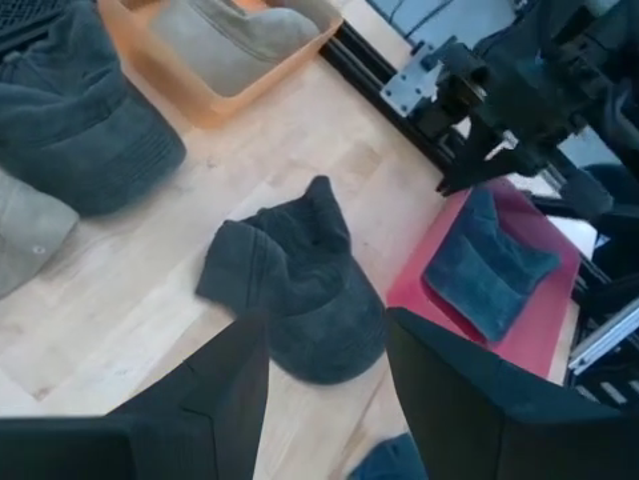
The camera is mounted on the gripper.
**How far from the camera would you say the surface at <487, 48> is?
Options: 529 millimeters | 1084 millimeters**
529 millimeters

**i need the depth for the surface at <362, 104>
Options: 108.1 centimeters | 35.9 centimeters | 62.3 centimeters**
62.3 centimeters

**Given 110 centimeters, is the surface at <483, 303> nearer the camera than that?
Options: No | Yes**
Yes

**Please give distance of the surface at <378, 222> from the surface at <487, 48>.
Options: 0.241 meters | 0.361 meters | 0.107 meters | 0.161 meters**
0.241 meters

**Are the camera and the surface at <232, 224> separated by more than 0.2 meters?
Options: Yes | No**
Yes

